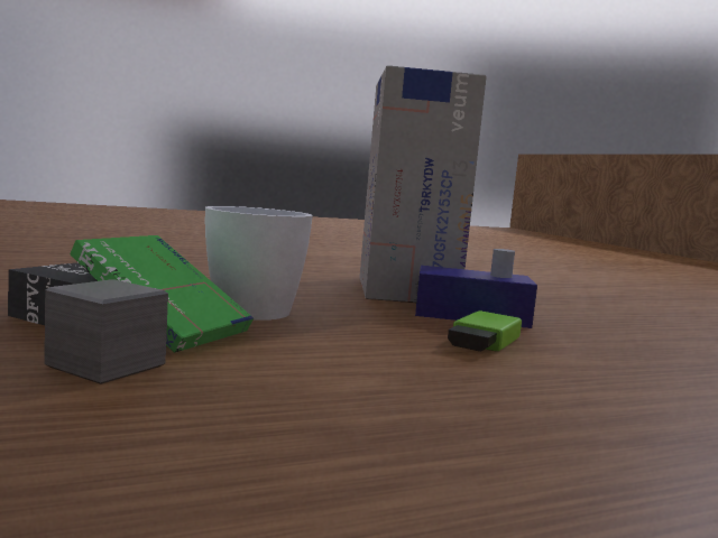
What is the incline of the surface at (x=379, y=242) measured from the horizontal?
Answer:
90°
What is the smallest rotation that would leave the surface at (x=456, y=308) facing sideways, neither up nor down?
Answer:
0°
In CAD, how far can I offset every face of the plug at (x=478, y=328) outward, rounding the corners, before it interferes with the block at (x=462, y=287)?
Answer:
0.021 m
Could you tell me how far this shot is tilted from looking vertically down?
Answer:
82°
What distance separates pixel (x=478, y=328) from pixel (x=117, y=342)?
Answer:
0.171 m
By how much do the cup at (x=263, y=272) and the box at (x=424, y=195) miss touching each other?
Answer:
0.061 m
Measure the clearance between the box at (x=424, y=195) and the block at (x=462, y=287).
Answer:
0.004 m
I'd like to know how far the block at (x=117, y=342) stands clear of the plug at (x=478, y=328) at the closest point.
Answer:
0.134 m
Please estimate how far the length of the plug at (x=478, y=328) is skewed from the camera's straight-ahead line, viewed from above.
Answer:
29°
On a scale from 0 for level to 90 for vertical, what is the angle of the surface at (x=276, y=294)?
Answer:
77°
